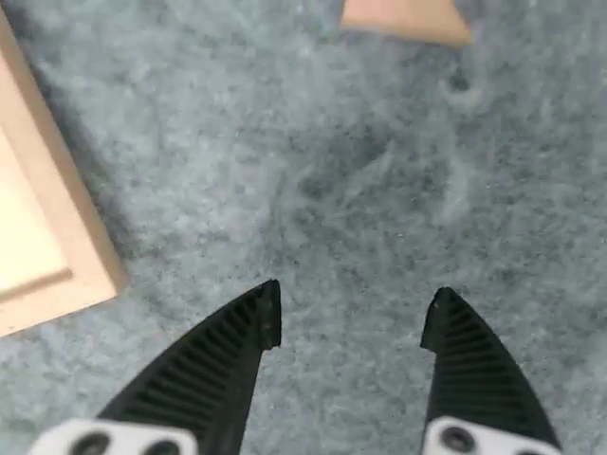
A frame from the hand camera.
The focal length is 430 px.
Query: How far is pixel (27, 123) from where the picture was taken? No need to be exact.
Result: 116 mm.
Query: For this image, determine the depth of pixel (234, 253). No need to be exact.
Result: Close to 135 mm.
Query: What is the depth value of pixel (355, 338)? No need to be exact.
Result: Its depth is about 141 mm.
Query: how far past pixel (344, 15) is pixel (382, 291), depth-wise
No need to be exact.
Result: About 24 mm further away.
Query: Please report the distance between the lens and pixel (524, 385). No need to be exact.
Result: About 86 mm.
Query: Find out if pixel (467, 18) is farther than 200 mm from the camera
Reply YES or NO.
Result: NO
